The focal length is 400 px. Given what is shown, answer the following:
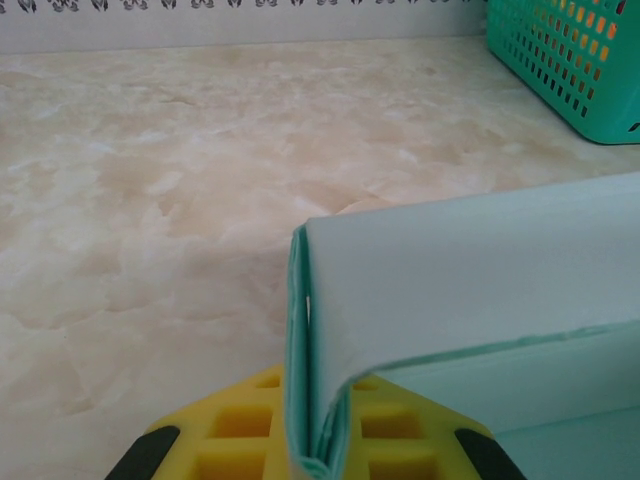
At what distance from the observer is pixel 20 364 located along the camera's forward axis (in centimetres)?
15.7

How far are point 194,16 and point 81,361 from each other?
337mm

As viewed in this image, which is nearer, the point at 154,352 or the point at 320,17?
the point at 154,352

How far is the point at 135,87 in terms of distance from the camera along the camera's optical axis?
0.325m

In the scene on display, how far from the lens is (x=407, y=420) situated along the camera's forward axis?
6.9 cm

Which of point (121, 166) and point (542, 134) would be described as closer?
point (121, 166)

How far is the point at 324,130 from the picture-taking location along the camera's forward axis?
286 millimetres

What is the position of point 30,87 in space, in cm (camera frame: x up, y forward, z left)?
(12.8, 32.0, 23.3)

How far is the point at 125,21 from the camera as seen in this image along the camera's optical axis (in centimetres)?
36.1

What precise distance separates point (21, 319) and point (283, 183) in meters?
0.149

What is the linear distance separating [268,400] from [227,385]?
90 mm

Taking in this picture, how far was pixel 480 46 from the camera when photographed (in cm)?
40.9

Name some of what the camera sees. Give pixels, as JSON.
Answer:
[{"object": "box", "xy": [450, 290]}]

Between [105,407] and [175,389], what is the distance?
1.02 inches

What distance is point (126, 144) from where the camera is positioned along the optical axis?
0.267 meters

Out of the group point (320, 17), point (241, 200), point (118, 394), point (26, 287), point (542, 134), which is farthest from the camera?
point (320, 17)

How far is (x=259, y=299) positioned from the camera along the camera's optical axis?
183 mm

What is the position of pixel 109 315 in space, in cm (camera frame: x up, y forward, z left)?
(-3.2, 17.5, 9.1)
